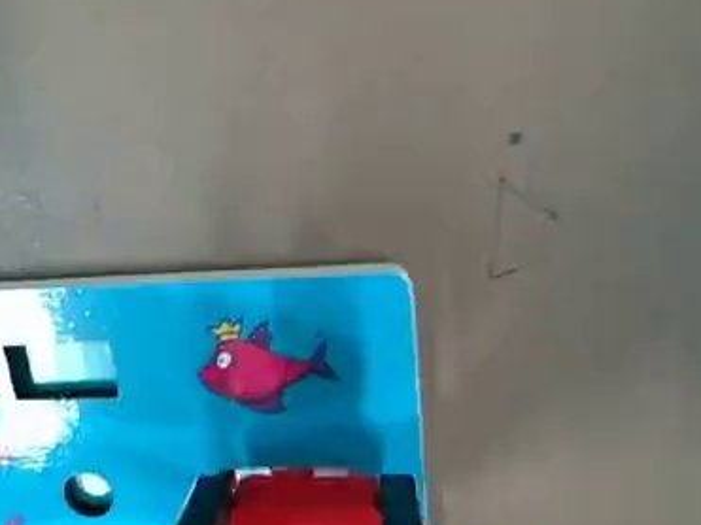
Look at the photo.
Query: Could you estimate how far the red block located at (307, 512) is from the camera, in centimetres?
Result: Around 14.9 centimetres.
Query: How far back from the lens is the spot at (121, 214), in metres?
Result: Around 0.162 metres.
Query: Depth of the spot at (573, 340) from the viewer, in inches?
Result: Around 6.4 inches.
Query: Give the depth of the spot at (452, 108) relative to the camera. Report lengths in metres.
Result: Around 0.149 metres.
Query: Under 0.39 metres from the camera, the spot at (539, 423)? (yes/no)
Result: Yes.
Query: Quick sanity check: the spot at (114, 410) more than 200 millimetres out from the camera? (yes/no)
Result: No.
